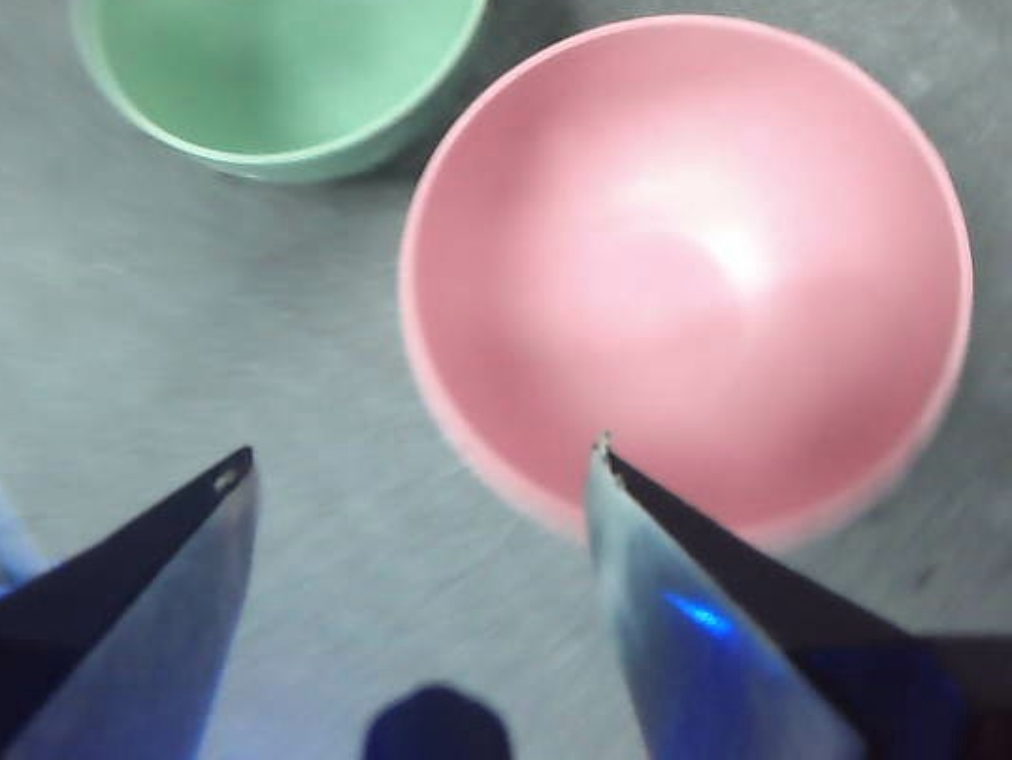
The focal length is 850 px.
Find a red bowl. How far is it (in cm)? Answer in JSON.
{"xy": [692, 270], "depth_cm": 31.0}
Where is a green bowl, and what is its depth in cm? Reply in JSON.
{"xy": [287, 16], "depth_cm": 36.2}
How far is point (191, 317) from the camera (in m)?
0.343
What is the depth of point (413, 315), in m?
0.252
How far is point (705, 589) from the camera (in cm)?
7.9
